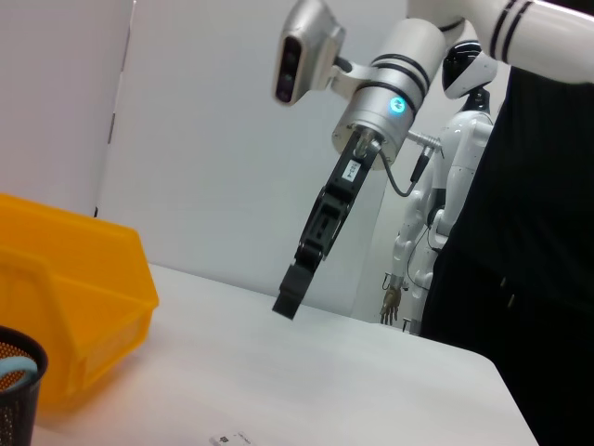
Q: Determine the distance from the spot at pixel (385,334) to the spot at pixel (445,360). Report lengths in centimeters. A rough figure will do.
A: approx. 8 centimeters
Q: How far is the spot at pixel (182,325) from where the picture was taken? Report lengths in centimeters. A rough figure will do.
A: approx. 64 centimeters
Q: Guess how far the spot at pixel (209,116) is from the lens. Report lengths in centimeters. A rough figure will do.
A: approx. 80 centimeters
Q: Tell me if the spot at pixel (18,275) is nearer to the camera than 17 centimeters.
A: no
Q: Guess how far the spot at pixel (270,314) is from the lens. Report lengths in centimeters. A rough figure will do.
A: approx. 74 centimeters
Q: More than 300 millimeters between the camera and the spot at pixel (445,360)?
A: yes
